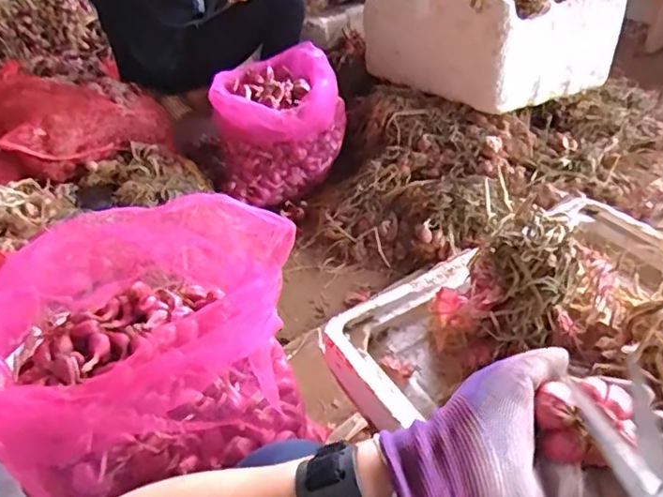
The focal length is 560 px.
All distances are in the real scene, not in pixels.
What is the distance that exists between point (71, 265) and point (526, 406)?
19.19 inches

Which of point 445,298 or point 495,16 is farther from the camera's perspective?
point 495,16

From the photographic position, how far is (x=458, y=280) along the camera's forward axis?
62.9 cm

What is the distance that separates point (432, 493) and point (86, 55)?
185.9cm

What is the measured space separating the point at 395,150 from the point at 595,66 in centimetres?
56.9

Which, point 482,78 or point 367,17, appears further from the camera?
point 367,17

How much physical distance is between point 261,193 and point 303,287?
29.8 centimetres

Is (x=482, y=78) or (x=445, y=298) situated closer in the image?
(x=445, y=298)

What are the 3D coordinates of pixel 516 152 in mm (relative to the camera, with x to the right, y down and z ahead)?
(445, -232, 1341)

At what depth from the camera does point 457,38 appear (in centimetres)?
135.4

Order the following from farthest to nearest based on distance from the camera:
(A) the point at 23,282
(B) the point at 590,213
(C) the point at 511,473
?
(B) the point at 590,213
(A) the point at 23,282
(C) the point at 511,473

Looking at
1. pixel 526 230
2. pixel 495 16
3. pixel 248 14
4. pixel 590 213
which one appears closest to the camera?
pixel 526 230

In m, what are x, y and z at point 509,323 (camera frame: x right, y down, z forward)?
(0.163, 0.069, 0.508)

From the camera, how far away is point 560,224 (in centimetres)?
50.5

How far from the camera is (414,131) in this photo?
137.7cm

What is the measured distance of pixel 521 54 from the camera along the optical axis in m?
1.293

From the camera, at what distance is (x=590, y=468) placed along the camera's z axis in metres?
0.324

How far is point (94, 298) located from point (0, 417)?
0.183m

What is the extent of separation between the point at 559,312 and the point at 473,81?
99.7cm

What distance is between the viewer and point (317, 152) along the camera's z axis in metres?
1.390

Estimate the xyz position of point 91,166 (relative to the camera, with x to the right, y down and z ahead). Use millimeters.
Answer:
(-592, -202, 1375)

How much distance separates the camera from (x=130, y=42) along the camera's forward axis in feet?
5.014

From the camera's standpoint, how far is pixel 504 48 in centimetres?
126.5
